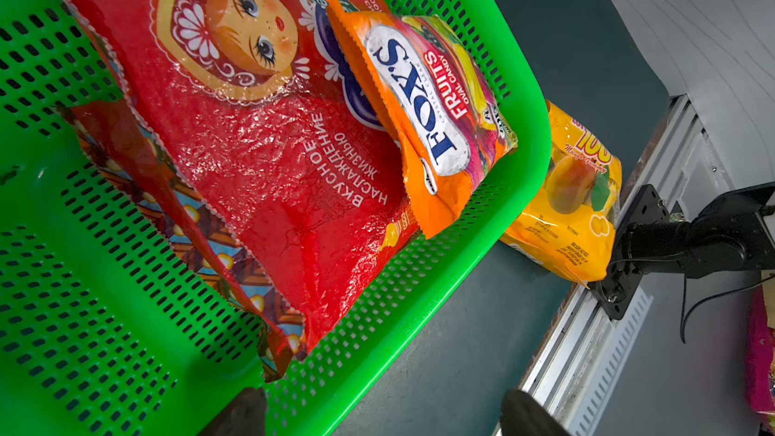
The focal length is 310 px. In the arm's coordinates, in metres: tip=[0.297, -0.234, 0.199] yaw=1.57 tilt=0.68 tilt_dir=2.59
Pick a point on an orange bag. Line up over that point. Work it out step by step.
Orange bag: at (426, 123)
Going straight down, the gripper lands at: (298, 317)
Offset right in the picture ≈ 0.058 m
Offset up in the picture ≈ 0.124 m
Picture right, in the arm's axes = (cos(yaw), sin(yaw)) = (cos(1.57), sin(1.57)) = (0.001, 1.000)
Picture up, in the arm's axes = (-sin(yaw), cos(yaw)) = (-1.000, 0.001)
Move = offset right × picture right + offset up × picture up = 0.058 × (0.001, 1.000) + 0.124 × (-1.000, 0.001) = (-0.124, 0.058) m
New position = tip + move = (0.297, -0.234) + (-0.124, 0.058) = (0.173, -0.176) m
Distance to move = √((-0.124)² + 0.058²) = 0.137 m
Lined up before moving (within 0.02 m)? 0.137 ≥ 0.02, so no
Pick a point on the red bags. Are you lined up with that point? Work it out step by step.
Red bags: at (252, 165)
Going straight down, the gripper lands at: (298, 317)
Offset right in the picture ≈ -0.040 m
Offset up in the picture ≈ 0.092 m
Picture right, in the arm's axes = (cos(yaw), sin(yaw)) = (cos(1.57), sin(1.57)) = (0.001, 1.000)
Picture up, in the arm's axes = (-sin(yaw), cos(yaw)) = (-1.000, 0.001)
Move = offset right × picture right + offset up × picture up = -0.040 × (0.001, 1.000) + 0.092 × (-1.000, 0.001) = (-0.092, -0.040) m
New position = tip + move = (0.297, -0.234) + (-0.092, -0.040) = (0.205, -0.274) m
Distance to move = √((-0.092)² + (-0.040)²) = 0.100 m
Lined up (within 0.02 m)? 0.100 ≥ 0.02, so no
